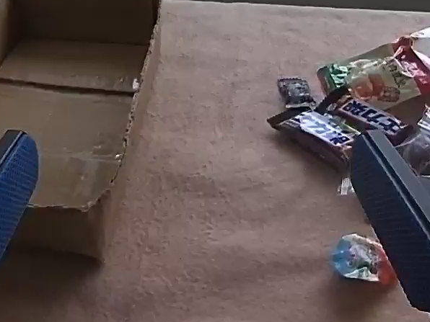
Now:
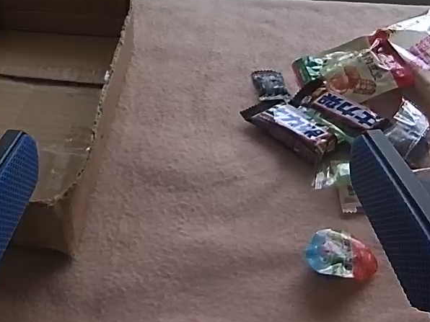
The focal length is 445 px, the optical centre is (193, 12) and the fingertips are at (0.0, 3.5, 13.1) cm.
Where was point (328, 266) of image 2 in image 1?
[354, 270]
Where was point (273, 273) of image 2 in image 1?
[299, 277]
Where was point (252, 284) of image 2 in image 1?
[279, 287]
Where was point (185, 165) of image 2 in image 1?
[213, 171]
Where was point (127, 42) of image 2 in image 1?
[155, 51]
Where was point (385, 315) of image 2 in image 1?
[408, 318]
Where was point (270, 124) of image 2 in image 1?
[296, 131]
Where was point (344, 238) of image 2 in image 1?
[369, 242]
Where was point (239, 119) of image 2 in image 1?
[265, 126]
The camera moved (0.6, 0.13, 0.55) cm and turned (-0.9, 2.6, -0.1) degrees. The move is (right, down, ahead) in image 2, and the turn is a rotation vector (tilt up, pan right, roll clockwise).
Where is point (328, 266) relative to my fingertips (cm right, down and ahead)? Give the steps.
Match in image 1: (354, 270)
Lens distortion: too large to triangulate
Estimated depth ≈ 21.8 cm
Right of the camera ≈ 7.8 cm
Down from the camera ≈ 14.7 cm
From the fingertips = (right, down, depth) - fingertips = (7.8, 14.7, 21.8) - (0.0, 3.5, 13.1) = (7.8, 11.2, 8.7) cm
Would the fingertips close on that exact spot? no
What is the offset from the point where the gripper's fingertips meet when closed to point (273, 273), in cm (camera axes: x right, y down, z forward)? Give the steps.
Match in image 1: (299, 277)
Lens distortion: too large to triangulate
Estimated depth ≈ 23.3 cm
Right of the camera ≈ 4.8 cm
Down from the camera ≈ 15.8 cm
From the fingertips = (right, down, depth) - fingertips = (4.8, 15.8, 23.3) - (0.0, 3.5, 13.1) = (4.8, 12.3, 10.2) cm
Would the fingertips close on that exact spot? no
